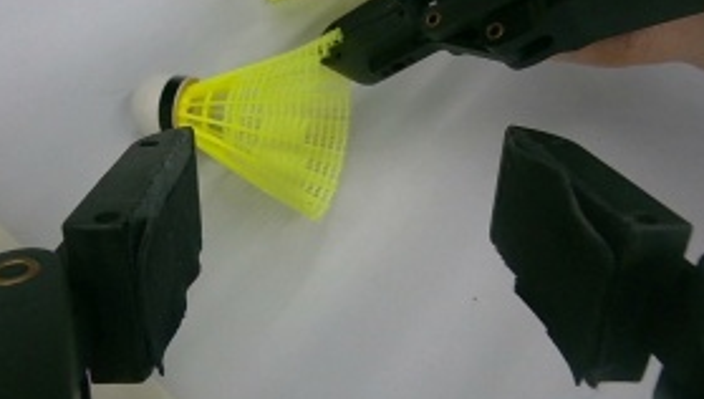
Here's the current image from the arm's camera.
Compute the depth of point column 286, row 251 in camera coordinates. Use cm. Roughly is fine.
22cm

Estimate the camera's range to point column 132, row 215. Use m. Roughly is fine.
0.07m

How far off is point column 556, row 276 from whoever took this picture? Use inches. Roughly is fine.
4in

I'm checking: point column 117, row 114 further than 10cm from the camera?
yes

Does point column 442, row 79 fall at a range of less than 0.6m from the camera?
yes

